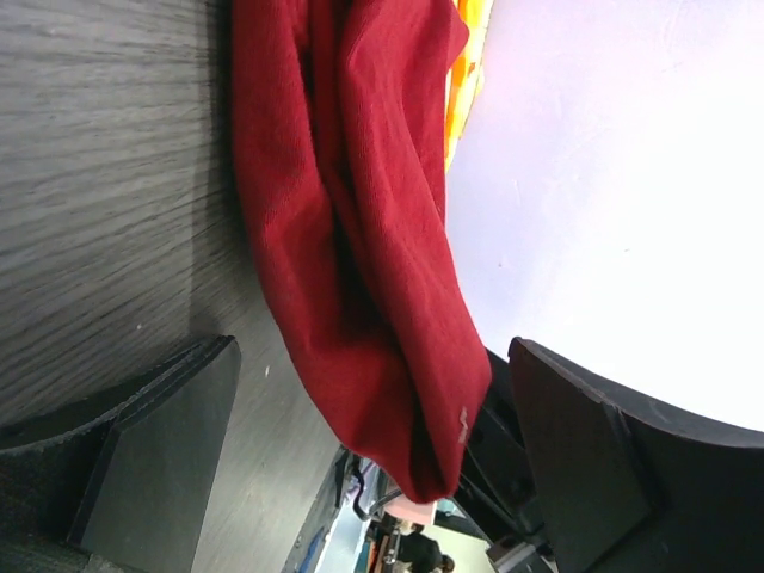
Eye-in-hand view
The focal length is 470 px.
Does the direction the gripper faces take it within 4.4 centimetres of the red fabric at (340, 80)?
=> No.
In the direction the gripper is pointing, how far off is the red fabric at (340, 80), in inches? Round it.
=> 2
